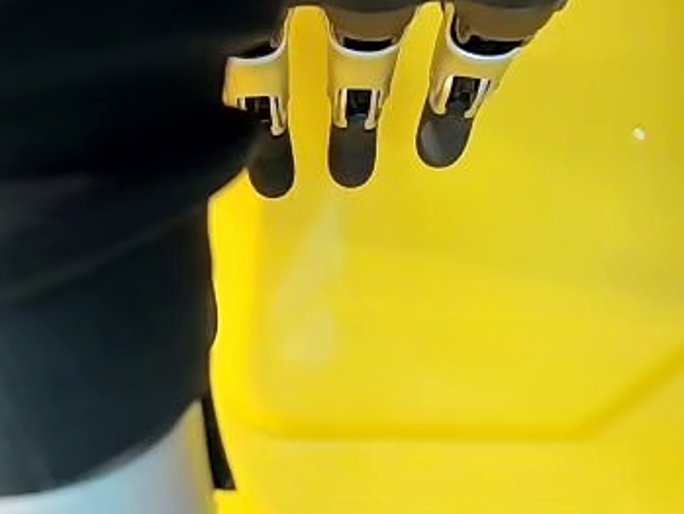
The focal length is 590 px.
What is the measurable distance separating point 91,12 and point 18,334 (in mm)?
28

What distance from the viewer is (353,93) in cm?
13.7

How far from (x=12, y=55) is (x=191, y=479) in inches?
1.87

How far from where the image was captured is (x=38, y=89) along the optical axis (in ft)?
0.142

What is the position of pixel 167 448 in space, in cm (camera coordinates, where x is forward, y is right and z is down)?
(6.3, -1.9, 2.0)

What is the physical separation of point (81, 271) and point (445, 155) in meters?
0.123

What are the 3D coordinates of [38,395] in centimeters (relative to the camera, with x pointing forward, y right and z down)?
(5.4, -2.8, 1.3)

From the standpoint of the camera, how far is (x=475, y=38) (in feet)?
0.383

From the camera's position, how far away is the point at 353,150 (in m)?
0.156

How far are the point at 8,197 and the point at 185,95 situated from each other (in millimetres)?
17

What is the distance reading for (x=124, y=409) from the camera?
59 millimetres

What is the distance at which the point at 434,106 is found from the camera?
145 millimetres

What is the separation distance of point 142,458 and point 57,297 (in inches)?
0.79

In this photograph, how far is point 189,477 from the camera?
0.219ft

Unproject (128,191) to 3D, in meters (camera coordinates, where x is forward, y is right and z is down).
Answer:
(0.051, -0.019, -0.006)

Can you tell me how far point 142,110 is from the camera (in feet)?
0.164

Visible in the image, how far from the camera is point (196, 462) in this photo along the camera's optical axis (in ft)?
0.223
